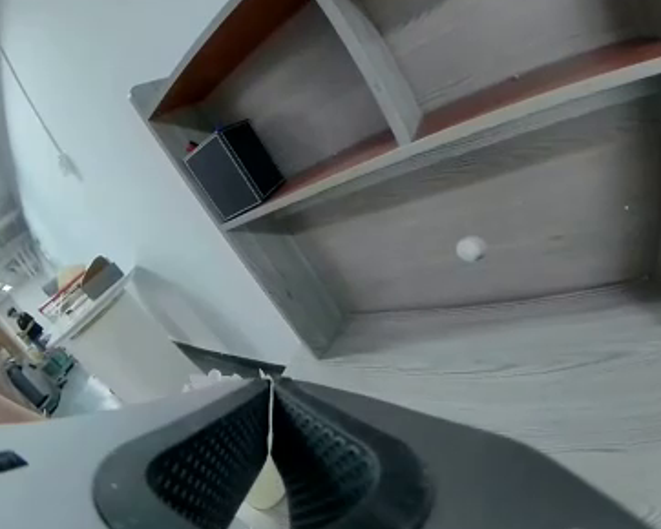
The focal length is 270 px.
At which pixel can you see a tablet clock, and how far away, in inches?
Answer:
There isn't a tablet clock in this view.
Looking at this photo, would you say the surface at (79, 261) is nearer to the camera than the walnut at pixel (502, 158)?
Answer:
I don't see any walnut in this image.
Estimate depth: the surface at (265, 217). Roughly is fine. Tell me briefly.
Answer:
About 19 inches.
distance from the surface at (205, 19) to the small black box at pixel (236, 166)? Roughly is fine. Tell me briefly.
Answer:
Roughly 11 inches.
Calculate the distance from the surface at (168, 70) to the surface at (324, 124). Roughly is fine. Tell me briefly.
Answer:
They're about 14 inches apart.
